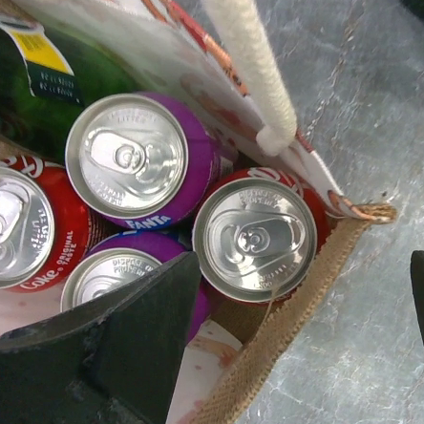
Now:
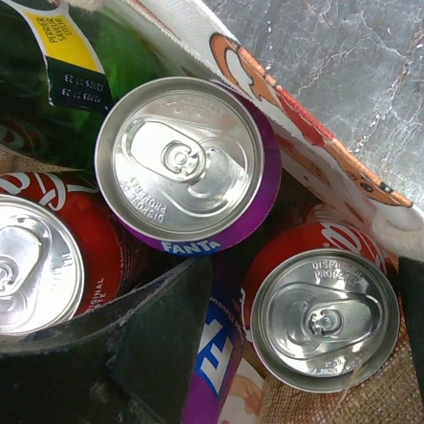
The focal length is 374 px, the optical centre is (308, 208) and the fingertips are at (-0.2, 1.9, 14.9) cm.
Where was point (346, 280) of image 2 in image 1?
[267, 204]
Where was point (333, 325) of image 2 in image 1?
[261, 242]
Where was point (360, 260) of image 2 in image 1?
[277, 185]
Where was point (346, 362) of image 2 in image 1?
[276, 276]
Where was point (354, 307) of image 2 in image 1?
[277, 226]
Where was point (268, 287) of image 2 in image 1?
[206, 217]
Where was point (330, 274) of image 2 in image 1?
[254, 200]
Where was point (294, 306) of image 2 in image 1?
[227, 229]
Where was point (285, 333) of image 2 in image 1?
[222, 253]
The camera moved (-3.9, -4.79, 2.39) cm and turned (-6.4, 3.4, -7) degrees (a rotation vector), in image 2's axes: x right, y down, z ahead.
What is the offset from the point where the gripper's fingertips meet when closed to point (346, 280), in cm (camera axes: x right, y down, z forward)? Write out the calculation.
Match in image 1: (267, 204)
Lens distortion: small
Without the rotation = (267, 204) rotated by (6.4, -3.4, 7) degrees = (247, 155)
Parallax in y = 155 − 280 = -125 px
Pixels from centre = 155 − 208 = -53 px
Depth = (focal length × move down − pixels from centre × move ahead) / parallax = (374 × (-4.79) − (-53) × 2.39) / (-125) = (-1791.46 − (-126.67)) / (-125) = -1664.79 / (-125) = 13.3 cm
Right of the camera = (x − centre x) × depth / focal length = (346 − 308) × 13.3 / 374 = 1.4 cm
Down from the camera = (y − centre y) × depth / focal length = (280 − 208) × 13.3 / 374 = 2.6 cm
Offset = (right, down, depth) − fingertips = (1.4, 2.6, 13.3) − (-0.2, 1.9, 14.9) = (1.6, 0.7, -1.6) cm
Is that point where the fingertips would close? yes
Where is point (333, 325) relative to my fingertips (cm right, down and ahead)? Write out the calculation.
Match in image 1: (261, 242)
Lens distortion: small
Without the rotation = (261, 242) rotated by (6.4, -3.4, 7) degrees = (237, 193)
Parallax in y = 193 − 325 = -132 px
Pixels from centre = 193 − 208 = -15 px
Depth = (focal length × move down − pixels from centre × move ahead) / parallax = (374 × (-4.79) − (-15) × 2.39) / (-132) = (-1791.46 − (-35.85)) / (-132) = -1755.61 / (-132) = 13.3 cm
Right of the camera = (x − centre x) × depth / focal length = (333 − 308) × 13.3 / 374 = 0.9 cm
Down from the camera = (y − centre y) × depth / focal length = (325 − 208) × 13.3 / 374 = 4.2 cm
Offset = (right, down, depth) − fingertips = (0.9, 4.2, 13.3) − (-0.2, 1.9, 14.9) = (1.1, 2.3, -1.6) cm
Is that point where the fingertips would close? maybe
